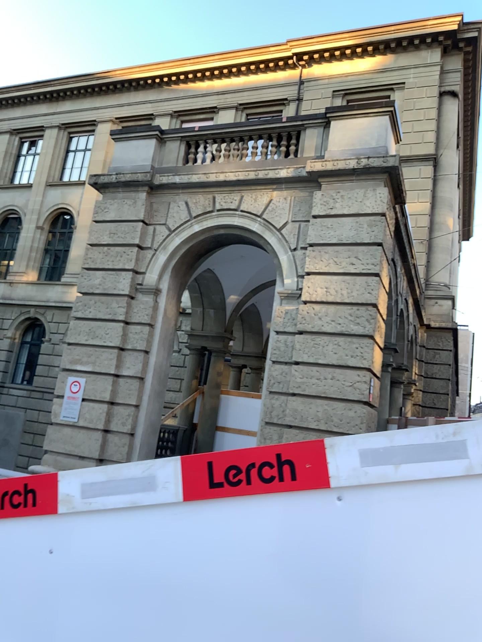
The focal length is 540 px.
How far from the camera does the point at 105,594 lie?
1816 millimetres

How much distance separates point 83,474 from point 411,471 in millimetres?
1140

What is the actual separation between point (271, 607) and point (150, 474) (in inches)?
22.4

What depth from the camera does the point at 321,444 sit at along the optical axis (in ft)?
5.48

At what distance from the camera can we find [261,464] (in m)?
1.72

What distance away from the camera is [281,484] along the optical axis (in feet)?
5.56

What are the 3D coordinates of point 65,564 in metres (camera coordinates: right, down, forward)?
(-0.62, 0.89, 1.90)

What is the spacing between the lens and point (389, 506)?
5.18 feet

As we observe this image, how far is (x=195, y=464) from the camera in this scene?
1.81 meters

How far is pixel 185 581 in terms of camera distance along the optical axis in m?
1.73

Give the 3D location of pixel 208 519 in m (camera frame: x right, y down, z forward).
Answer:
(-0.10, 0.67, 1.76)

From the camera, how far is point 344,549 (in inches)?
62.8

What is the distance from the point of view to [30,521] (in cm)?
198

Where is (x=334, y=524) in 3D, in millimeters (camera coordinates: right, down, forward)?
(284, 637, 1622)

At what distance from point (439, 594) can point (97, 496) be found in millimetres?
1140
